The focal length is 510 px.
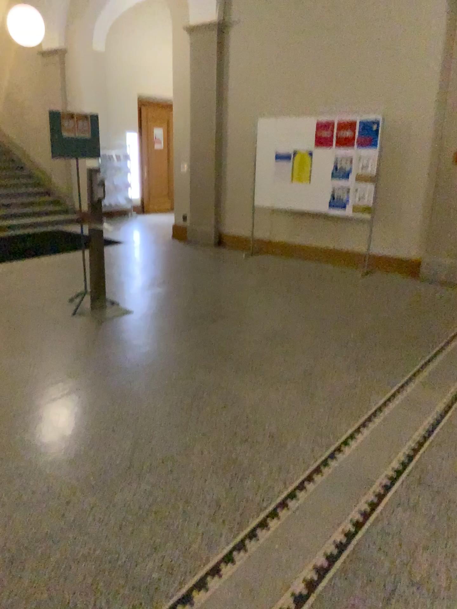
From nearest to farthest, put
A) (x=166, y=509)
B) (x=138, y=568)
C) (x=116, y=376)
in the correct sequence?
(x=138, y=568)
(x=166, y=509)
(x=116, y=376)

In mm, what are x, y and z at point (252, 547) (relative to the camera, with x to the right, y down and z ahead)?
(100, 1012, 2059)

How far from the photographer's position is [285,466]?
262cm

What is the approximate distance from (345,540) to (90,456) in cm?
132

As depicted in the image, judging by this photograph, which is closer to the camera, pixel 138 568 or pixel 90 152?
pixel 138 568

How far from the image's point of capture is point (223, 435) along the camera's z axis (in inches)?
114

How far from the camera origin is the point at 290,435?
2.92 meters

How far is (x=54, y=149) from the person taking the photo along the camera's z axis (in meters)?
4.59

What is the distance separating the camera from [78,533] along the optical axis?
211cm

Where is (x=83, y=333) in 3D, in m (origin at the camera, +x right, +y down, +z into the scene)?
(-1.26, 0.31, 4.42)

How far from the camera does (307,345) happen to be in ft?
14.1

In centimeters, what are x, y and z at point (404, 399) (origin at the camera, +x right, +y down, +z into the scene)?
(117, 67, 336)

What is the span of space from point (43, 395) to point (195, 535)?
5.33 ft

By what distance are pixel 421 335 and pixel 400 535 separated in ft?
8.94

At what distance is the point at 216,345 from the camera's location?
14.0 feet

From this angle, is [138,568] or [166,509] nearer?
[138,568]

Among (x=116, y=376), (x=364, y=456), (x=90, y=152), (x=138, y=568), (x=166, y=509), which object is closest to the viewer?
(x=138, y=568)

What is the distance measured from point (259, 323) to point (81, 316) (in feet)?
5.56

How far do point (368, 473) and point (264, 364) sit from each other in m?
1.45

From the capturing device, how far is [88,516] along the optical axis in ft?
7.24

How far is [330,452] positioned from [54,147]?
356 cm

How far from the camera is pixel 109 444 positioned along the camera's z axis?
2.75m
